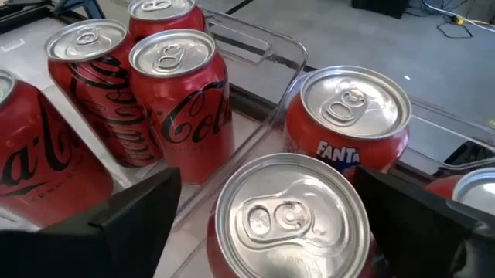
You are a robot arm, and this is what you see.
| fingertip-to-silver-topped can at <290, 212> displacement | right: 7 mm, down: 7 mm, back: 14 mm |
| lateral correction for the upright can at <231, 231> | left: 16 mm |
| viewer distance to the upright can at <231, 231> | 93 mm |
